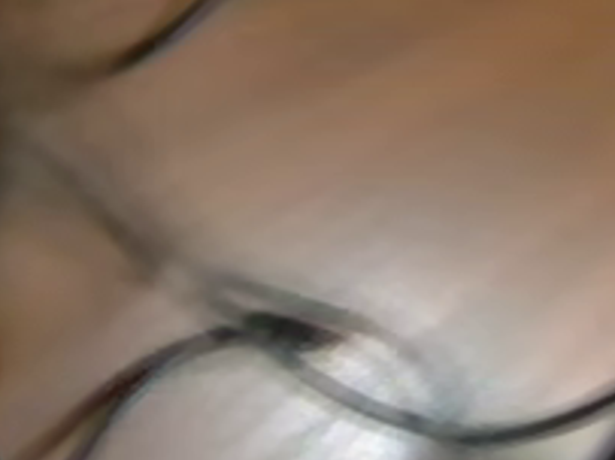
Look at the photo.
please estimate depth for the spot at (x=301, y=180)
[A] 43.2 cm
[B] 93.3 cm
A
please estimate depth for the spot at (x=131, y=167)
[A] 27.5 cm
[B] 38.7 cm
B
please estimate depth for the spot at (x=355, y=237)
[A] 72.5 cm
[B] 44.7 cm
B
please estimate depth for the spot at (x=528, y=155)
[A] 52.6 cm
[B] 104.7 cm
A
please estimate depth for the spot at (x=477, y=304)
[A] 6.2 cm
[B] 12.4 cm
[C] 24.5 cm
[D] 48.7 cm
D
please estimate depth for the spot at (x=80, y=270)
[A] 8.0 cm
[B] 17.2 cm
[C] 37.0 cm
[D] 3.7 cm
C
